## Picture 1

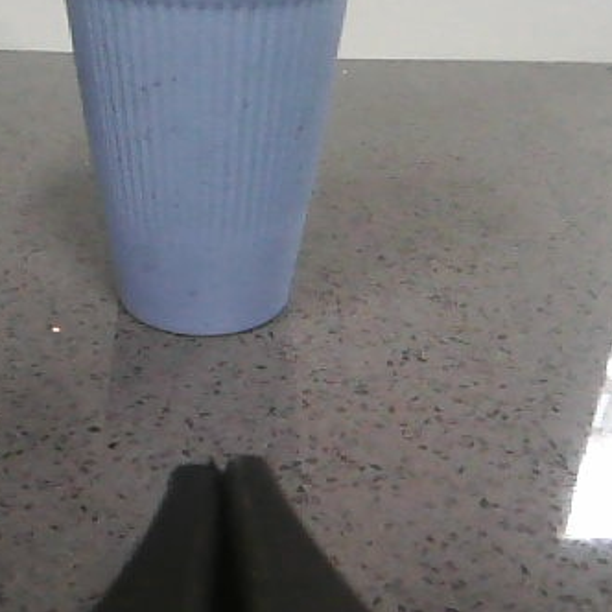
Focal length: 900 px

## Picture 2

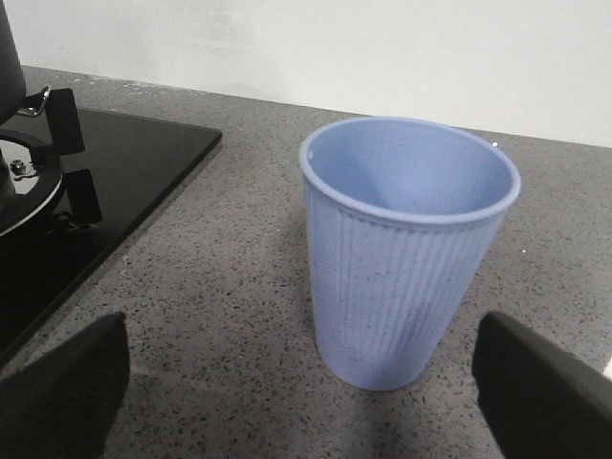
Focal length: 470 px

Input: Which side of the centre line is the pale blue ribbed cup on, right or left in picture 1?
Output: left
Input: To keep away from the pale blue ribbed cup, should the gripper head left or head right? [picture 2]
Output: left
